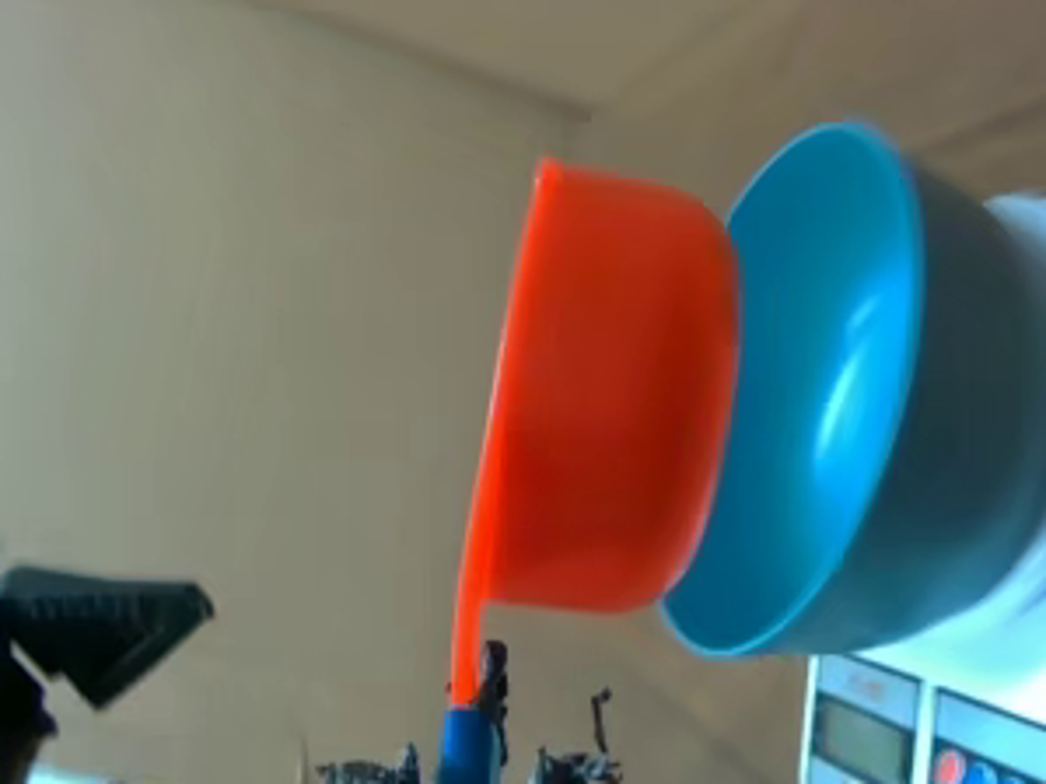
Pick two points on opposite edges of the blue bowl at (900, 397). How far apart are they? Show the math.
True span: about 12.8 cm
Edge pixels: (845, 647), (924, 175)
Apparent span = sqrt((924 - 845)^2 + (647 - 175)^2) = 479 px
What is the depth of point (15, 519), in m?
1.063
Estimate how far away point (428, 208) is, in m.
1.123
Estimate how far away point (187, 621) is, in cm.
42.0
